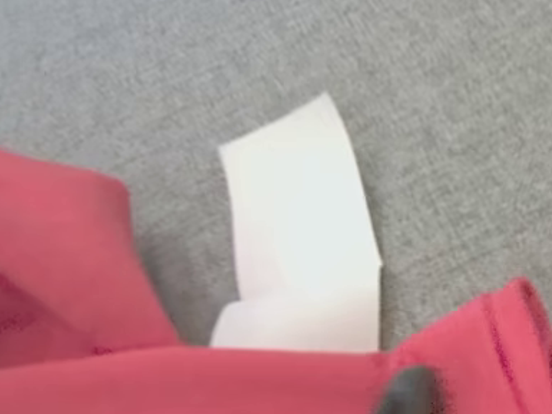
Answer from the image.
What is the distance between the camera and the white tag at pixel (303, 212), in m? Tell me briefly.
The z-distance from the camera to the white tag at pixel (303, 212) is 0.131 m.
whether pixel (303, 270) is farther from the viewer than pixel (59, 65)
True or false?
false
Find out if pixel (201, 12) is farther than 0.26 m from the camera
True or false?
false
